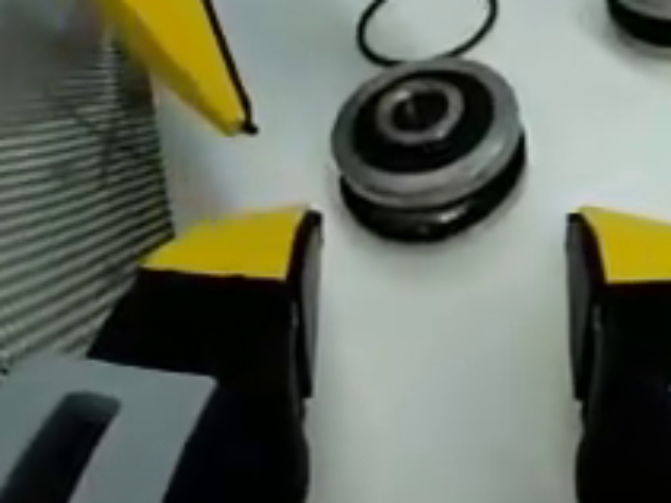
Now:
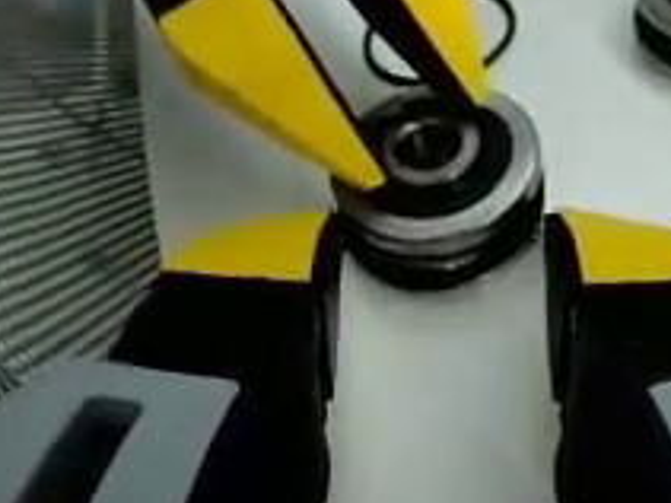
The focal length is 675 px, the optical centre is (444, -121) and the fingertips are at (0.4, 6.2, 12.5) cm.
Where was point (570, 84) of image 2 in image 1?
[549, 60]
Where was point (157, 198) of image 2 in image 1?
[175, 212]
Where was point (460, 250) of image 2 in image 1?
[447, 202]
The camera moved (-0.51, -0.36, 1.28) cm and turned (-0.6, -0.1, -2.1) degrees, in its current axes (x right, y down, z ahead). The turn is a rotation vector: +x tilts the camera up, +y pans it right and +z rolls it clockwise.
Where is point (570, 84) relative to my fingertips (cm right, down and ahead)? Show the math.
Same point in image 1: (549, 60)
Lens distortion: too large to triangulate
Estimated depth: about 16.0 cm
Right of the camera: about 3.1 cm
Down from the camera: about 5.1 cm
Offset = (right, down, depth) - fingertips = (3.1, 5.1, 16.0) - (0.4, 6.2, 12.5) = (2.7, -1.1, 3.5) cm
Between the fingers? no
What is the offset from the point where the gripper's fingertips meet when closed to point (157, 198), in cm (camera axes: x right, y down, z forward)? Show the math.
Same point in image 1: (175, 212)
Lens distortion: too large to triangulate
Estimated depth: about 14.1 cm
Right of the camera: about -7.0 cm
Down from the camera: about 7.8 cm
Offset = (right, down, depth) - fingertips = (-7.0, 7.8, 14.1) - (0.4, 6.2, 12.5) = (-7.4, 1.6, 1.6) cm
Between the fingers? no
